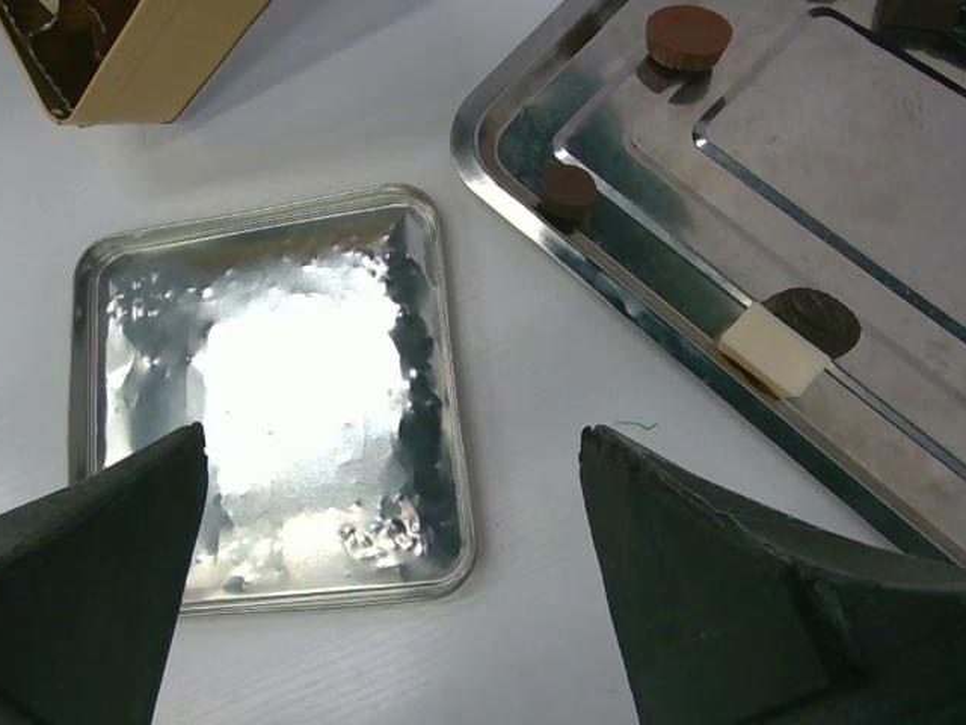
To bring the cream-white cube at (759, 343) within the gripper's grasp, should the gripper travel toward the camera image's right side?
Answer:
Yes.
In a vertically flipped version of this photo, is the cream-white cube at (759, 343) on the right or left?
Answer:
Right.
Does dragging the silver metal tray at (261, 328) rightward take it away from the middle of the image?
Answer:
No.
